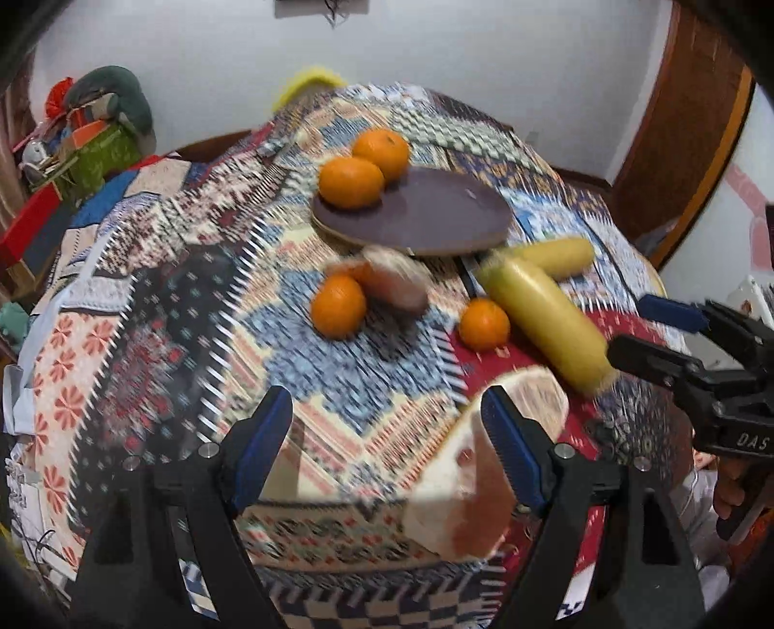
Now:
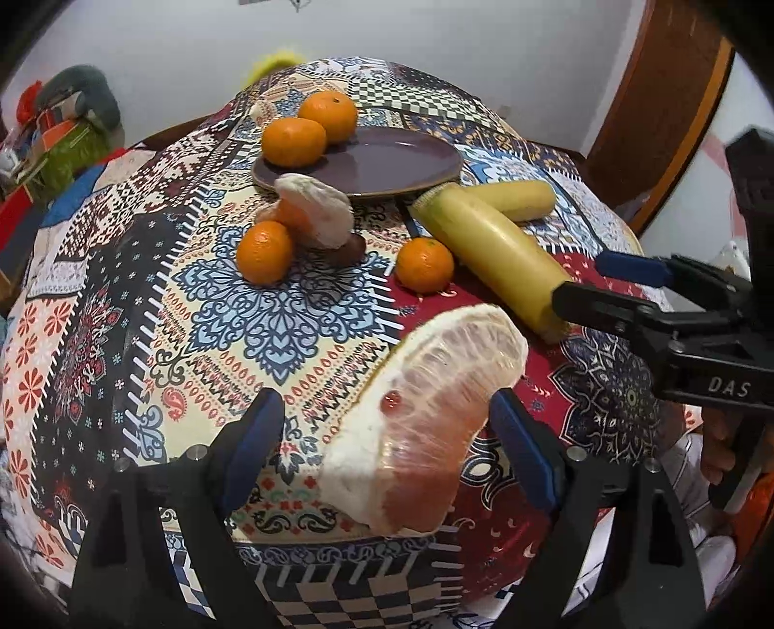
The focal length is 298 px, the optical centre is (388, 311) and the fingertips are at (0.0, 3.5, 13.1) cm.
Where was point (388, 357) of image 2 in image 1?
[458, 415]
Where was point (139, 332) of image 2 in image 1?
[207, 374]
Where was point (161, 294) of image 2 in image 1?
[228, 336]
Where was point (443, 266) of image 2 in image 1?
[501, 328]
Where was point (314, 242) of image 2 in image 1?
[386, 300]
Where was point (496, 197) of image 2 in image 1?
[547, 260]
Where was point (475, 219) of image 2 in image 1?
[533, 289]
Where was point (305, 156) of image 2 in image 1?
[364, 199]
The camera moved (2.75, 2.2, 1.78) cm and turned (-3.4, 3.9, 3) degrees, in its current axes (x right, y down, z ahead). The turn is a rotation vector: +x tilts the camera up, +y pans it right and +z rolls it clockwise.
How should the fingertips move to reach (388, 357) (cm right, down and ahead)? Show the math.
Match in image 1: (458, 415)
Lens distortion: too large to triangulate
Depth by eye: about 11.5 cm
Right of the camera = (x - centre x) * depth / focal length = (388 - 388) * 11.5 / 298 = 0.0 cm
Down from the camera = (y - centre y) * depth / focal length = (357 - 311) * 11.5 / 298 = 1.8 cm
From the fingertips = (right, down, depth) - fingertips = (0.0, 1.8, 11.5) - (0.0, 3.5, 13.1) = (0.0, -1.7, -1.6) cm
Would closing now pinch that exact spot? no
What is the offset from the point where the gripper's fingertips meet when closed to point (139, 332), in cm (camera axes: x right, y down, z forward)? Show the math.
Match in image 1: (207, 374)
Lens distortion: too large to triangulate
Depth by eye: about 12.5 cm
Right of the camera: about -14.2 cm
Down from the camera: about 1.2 cm
From the fingertips = (right, down, depth) - fingertips = (-14.2, 1.2, 12.5) - (0.0, 3.5, 13.1) = (-14.2, -2.3, -0.6) cm
Would closing now pinch that exact spot? no
